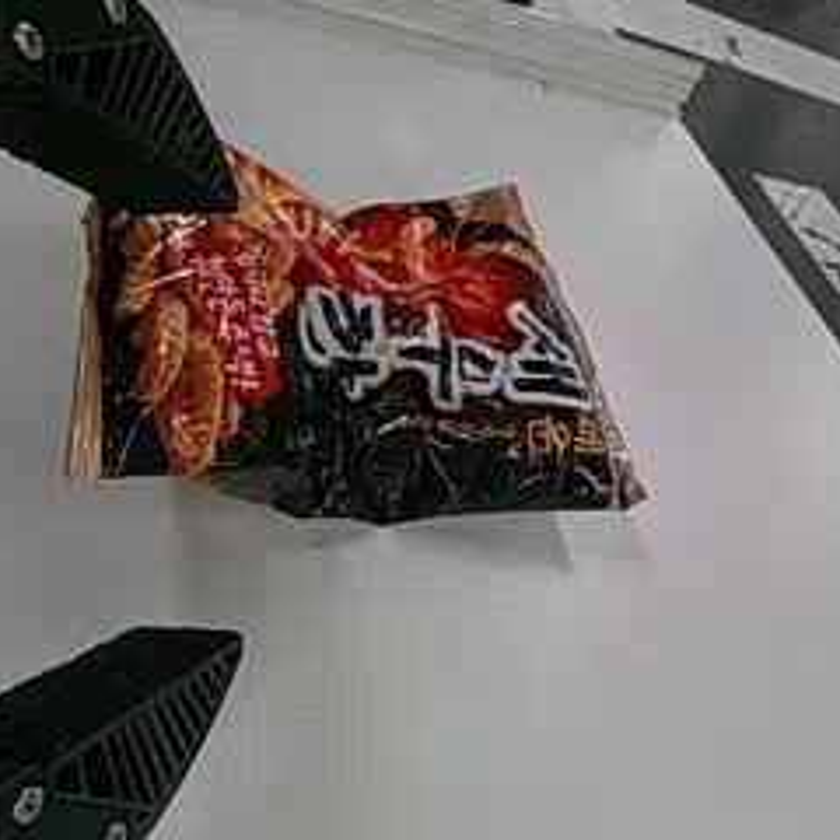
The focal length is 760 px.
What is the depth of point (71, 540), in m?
0.223
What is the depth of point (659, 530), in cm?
33.5
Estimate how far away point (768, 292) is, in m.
0.516
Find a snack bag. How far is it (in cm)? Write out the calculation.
Pixel: (337, 362)
Opposite edges: (87, 318), (589, 361)
Span in pixels = √((589 - 87)² + (361 - 318)²) = 504 px
Real span ≈ 17.0 cm
Depth = focal length × real span / span in pixels = 760 × 17.0 / 504 = 25.6 cm
